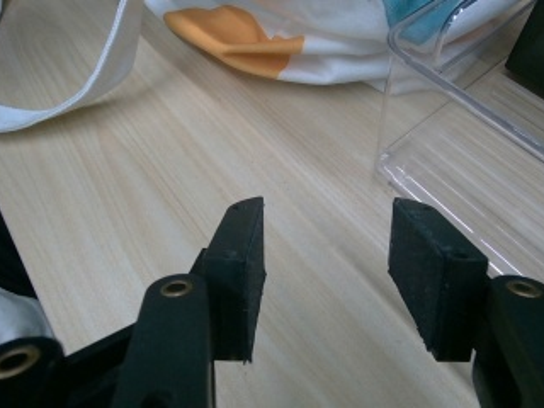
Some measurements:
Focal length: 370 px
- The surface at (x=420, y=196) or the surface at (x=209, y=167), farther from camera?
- the surface at (x=209, y=167)
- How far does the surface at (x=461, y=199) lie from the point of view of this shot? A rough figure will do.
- 169 millimetres
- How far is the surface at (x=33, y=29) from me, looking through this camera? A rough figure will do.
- 285 millimetres
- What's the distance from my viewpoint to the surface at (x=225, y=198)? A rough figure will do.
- 191 millimetres
